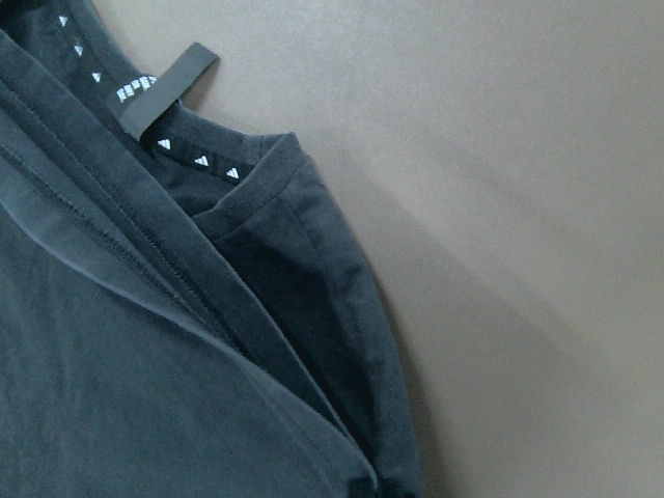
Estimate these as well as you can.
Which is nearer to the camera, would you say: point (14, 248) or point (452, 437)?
point (452, 437)
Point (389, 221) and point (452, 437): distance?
about 3.6 inches
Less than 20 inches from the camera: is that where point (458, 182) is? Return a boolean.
true
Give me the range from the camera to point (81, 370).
about 9.1 inches
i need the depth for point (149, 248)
about 8.5 inches
